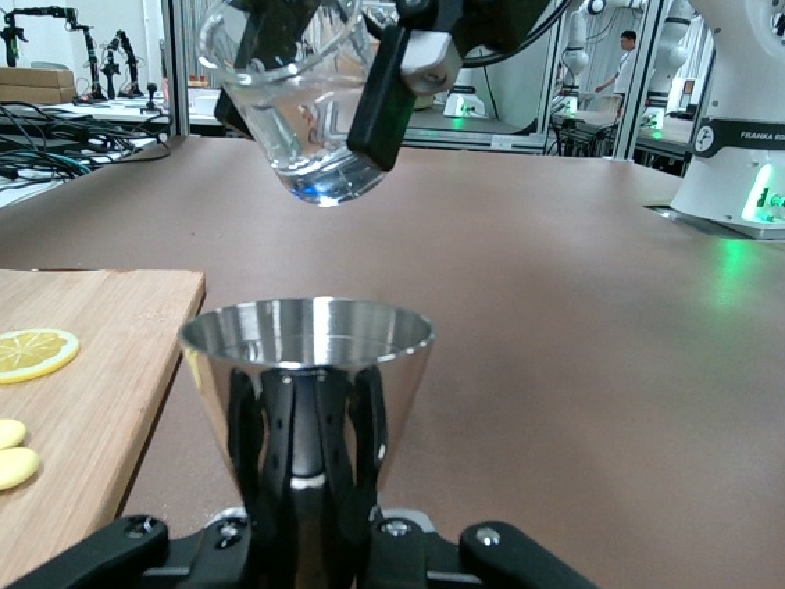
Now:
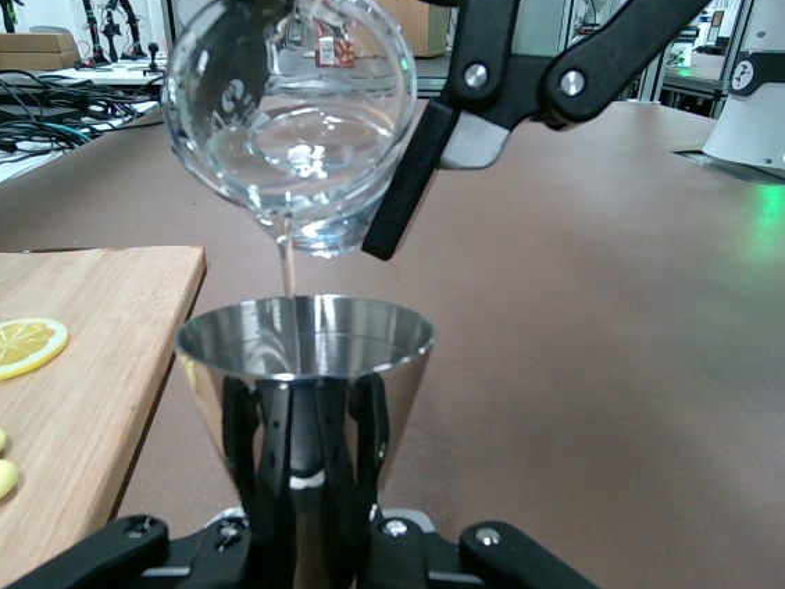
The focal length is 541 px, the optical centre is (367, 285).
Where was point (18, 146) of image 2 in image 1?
[20, 174]
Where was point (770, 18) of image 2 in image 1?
[723, 89]
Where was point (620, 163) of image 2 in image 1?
[594, 213]
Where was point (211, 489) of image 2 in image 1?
[212, 490]
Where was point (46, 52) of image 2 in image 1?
[45, 86]
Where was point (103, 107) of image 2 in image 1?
[103, 141]
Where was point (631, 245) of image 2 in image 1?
[602, 287]
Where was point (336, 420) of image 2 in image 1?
on the gripper
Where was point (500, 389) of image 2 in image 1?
[479, 408]
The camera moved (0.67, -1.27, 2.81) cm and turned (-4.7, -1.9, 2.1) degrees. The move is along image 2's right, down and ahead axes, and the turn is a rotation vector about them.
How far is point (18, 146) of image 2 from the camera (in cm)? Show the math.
In image 1: (20, 174)
Lens distortion: small
Without the rotation = (20, 174) rotated by (4.7, 1.9, -2.1) degrees = (34, 142)
Parallax in x = 34 - 18 = 16 px
Pixels from centre = 34 - 367 = -333 px
Depth = (focal length * move right - pixels from centre * move ahead) / parallax = (541 * 0.67 - (-333) * 2.81) / 16 = (362.47 - (-935.73)) / 16 = 1298.2 / 16 = 81.1 cm
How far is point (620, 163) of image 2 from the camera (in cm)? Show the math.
In image 1: (594, 213)
Lens distortion: small
Without the rotation = (594, 213) rotated by (4.7, 1.9, -2.1) degrees = (615, 157)
Parallax in y = 157 - 163 = -6 px, too small to triangulate
Estimated depth ≈ 77.0 cm
